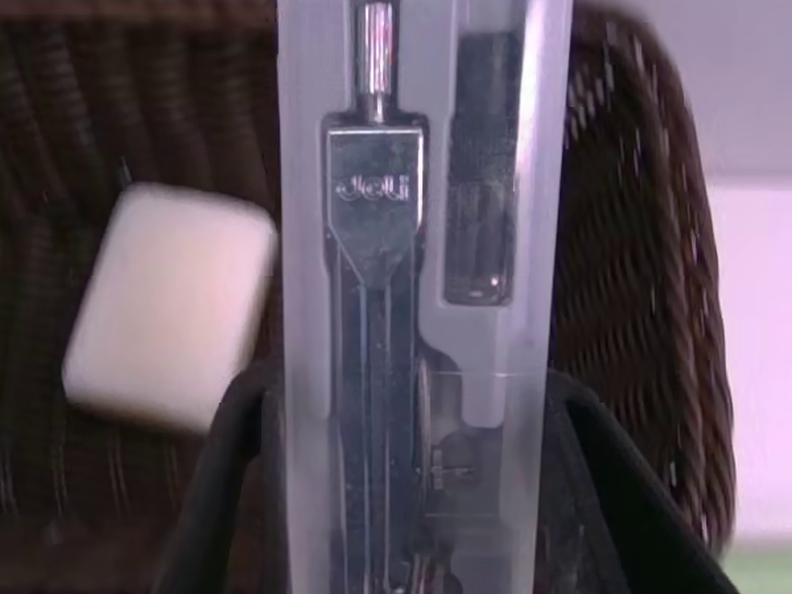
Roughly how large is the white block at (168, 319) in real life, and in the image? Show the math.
Real size ≈ 9.0 cm
Edges: (138, 420), (207, 194)
Size in the image = √((207 - 138)² + (420 - 194)²) = 236 px
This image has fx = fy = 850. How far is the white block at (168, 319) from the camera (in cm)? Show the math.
Distance from the camera = focal length · real size / size in the image = 850 · 9.0 / 236 = 32.4 cm
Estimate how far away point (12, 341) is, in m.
0.33
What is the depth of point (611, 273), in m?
0.28
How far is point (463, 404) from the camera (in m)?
0.14
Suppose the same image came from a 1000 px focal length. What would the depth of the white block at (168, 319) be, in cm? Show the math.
Distance from the camera = focal length · real size / size in the image = 1000 · 9.0 / 236 = 38.1 cm
